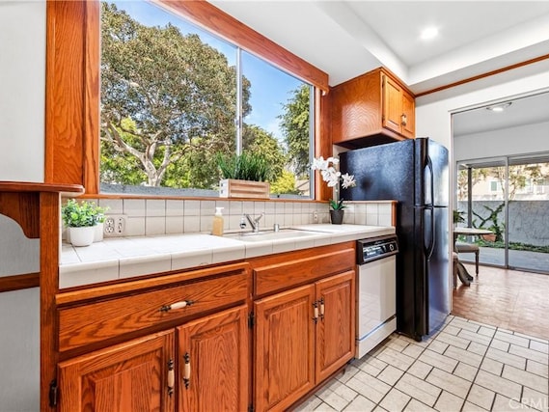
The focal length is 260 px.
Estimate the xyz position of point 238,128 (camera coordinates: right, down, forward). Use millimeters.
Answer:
(-282, -597, 1994)

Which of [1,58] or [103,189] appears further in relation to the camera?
[103,189]

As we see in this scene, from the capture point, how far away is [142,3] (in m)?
1.54

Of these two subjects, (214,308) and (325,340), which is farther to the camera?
(325,340)

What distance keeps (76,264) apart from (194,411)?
27.0 inches

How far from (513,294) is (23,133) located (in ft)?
15.7

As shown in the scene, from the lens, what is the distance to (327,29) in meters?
1.91

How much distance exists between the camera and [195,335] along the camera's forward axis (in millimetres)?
943

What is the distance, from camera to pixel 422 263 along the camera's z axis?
2197 mm

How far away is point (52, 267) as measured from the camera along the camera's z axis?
0.67m

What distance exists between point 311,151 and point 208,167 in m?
1.16

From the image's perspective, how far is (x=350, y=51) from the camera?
2.17m

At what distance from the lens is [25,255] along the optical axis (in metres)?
0.98

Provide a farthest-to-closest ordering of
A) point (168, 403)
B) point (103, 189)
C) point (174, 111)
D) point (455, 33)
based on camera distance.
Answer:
point (455, 33) > point (174, 111) > point (103, 189) > point (168, 403)

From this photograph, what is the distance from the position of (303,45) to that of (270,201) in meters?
1.29

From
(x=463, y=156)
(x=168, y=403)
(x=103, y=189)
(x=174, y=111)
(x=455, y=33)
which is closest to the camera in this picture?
(x=168, y=403)

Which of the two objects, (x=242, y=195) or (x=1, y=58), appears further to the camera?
(x=242, y=195)

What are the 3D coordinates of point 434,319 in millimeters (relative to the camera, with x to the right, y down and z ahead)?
(1391, 994, 2342)

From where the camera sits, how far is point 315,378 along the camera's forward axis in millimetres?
1462

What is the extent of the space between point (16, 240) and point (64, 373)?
606 millimetres

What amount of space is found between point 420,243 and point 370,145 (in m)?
1.16

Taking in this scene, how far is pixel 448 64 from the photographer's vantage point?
8.25 feet

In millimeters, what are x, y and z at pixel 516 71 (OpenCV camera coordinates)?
(2119, -1180, 2391)
